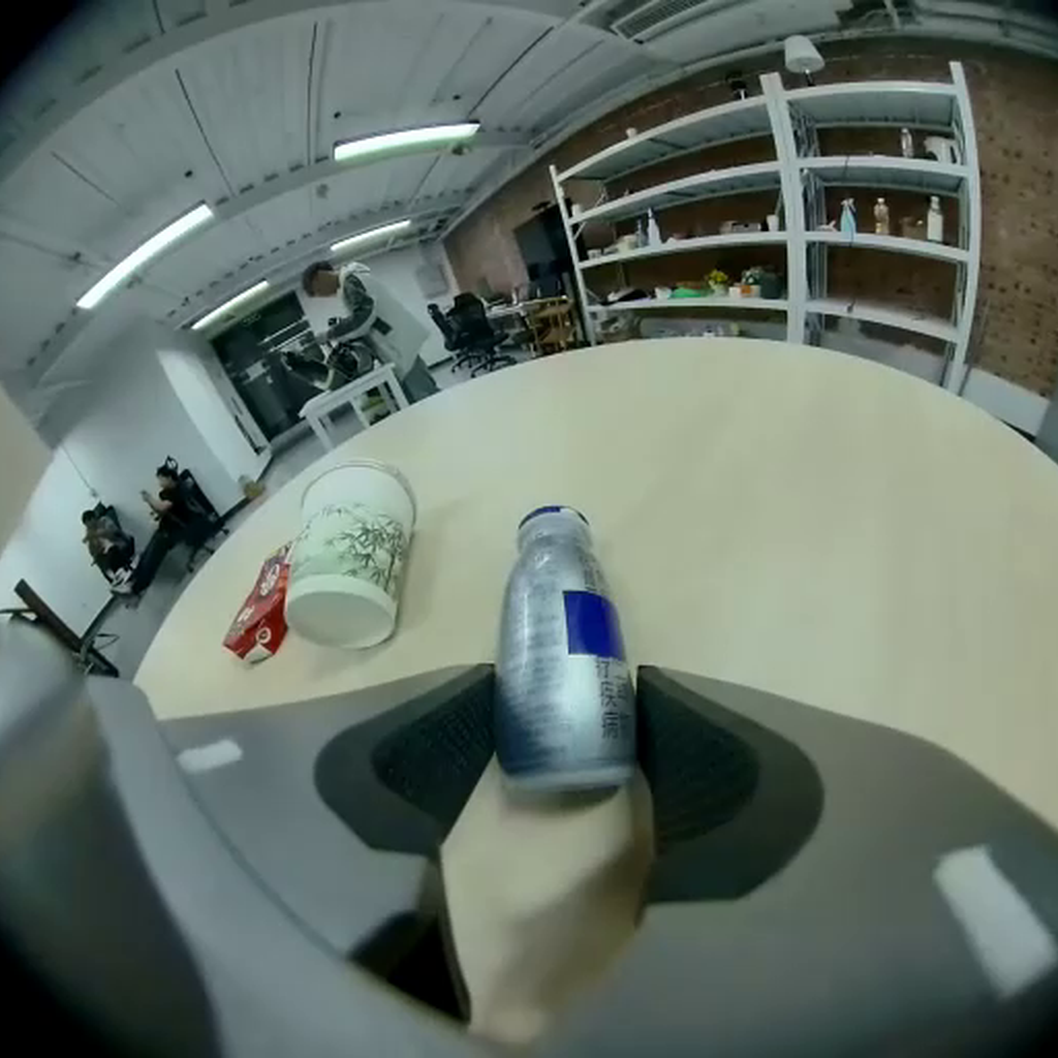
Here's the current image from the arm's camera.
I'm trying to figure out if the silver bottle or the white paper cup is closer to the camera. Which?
silver bottle
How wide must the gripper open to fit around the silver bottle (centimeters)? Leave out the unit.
4.0
